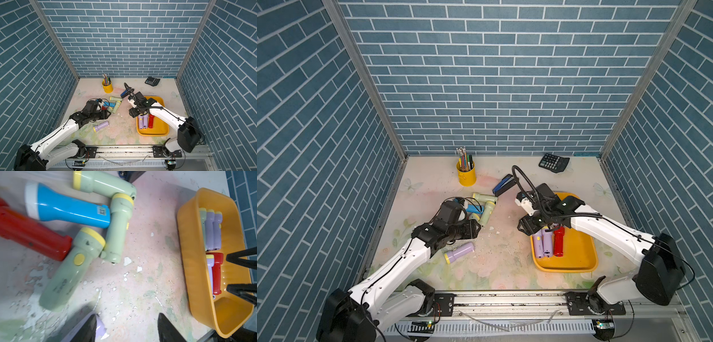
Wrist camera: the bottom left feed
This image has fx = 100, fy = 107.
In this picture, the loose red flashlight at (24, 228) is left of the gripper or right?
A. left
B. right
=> A
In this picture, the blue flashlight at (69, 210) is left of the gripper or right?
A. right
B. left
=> B
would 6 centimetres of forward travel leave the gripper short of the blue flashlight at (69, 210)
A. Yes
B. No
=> A
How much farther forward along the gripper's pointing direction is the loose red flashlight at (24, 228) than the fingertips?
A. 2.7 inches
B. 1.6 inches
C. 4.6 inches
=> A
